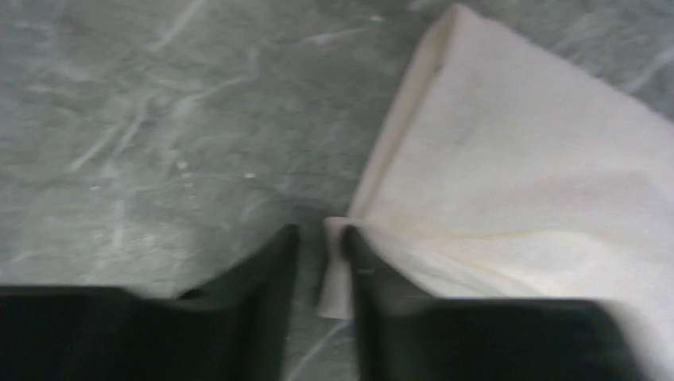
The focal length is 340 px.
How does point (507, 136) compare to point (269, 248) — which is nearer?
point (269, 248)

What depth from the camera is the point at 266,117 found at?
14.1 cm

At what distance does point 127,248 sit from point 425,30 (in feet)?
0.510

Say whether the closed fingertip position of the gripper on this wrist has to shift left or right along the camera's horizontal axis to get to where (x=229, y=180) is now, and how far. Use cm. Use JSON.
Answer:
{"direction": "left", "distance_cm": 3.8}

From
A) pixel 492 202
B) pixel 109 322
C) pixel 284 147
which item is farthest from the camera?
pixel 492 202

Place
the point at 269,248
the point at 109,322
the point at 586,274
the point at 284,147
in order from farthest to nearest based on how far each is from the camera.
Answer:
the point at 586,274
the point at 284,147
the point at 269,248
the point at 109,322

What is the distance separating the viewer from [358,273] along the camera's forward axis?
0.093 m

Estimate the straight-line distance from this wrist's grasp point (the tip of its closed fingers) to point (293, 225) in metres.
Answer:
0.013

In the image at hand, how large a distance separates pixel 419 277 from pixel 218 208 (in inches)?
3.93

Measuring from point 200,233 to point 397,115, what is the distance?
9.9 cm

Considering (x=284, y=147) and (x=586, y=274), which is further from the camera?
(x=586, y=274)

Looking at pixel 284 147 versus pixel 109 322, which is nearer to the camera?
pixel 109 322

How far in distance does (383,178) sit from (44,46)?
0.137 metres

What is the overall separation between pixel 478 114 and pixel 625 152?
9.3cm

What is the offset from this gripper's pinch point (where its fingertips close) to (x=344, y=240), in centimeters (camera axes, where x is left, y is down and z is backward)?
(-1.0, 0.4, -0.2)

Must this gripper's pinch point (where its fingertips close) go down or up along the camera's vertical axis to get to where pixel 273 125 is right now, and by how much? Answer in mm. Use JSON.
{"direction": "up", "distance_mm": 46}

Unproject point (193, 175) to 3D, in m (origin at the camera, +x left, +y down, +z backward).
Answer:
(0.058, -0.007, -0.139)

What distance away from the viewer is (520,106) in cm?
16.4

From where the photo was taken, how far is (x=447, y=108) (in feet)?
0.512

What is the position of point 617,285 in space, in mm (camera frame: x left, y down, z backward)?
(-166, 55, -200)

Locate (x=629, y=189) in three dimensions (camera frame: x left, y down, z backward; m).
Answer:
(-0.161, -0.002, -0.186)

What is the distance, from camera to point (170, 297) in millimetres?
147

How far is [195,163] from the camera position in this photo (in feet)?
0.454

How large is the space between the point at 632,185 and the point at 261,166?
0.199 meters

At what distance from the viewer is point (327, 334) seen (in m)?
0.168

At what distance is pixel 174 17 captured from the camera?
126 mm

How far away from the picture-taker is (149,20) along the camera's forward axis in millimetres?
125
